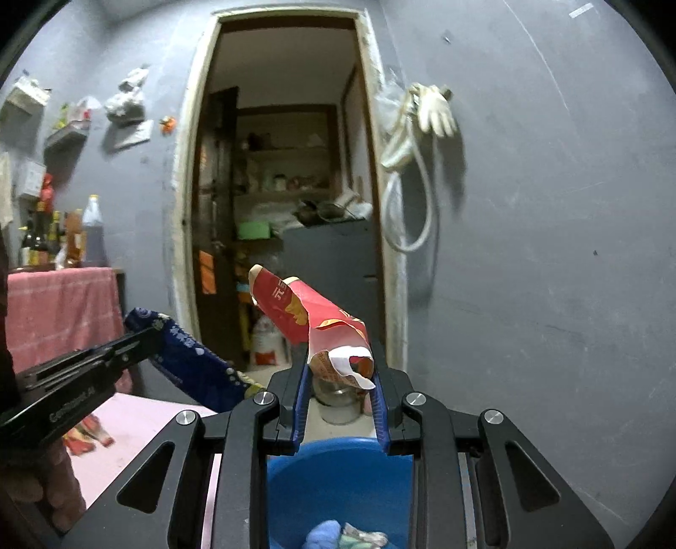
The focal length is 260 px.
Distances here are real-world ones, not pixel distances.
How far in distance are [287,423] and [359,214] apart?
4.869ft

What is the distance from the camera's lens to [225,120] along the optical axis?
1.47m

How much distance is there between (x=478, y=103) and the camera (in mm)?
472

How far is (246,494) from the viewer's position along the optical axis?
0.04 meters

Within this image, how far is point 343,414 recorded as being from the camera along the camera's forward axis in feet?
3.32

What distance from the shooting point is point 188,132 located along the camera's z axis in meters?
0.70

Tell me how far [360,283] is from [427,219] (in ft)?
1.82

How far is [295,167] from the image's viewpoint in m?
2.06

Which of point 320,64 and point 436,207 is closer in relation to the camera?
point 436,207

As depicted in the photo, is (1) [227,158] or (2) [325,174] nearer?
(1) [227,158]

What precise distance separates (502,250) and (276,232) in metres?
1.68

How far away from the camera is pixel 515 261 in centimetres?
47.1

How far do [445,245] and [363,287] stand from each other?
21.87 inches

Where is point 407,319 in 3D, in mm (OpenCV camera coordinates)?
(253, 135, 877)

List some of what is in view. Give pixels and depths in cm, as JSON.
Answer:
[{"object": "grey wall", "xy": [549, 254], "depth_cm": 36.9}, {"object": "doorway", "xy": [287, 190], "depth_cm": 202.5}, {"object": "crumpled red snack packet", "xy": [304, 313], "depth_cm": 12.3}]

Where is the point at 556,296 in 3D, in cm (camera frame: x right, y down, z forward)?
(41.9, 2.8, 35.7)

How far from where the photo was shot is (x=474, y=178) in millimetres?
571
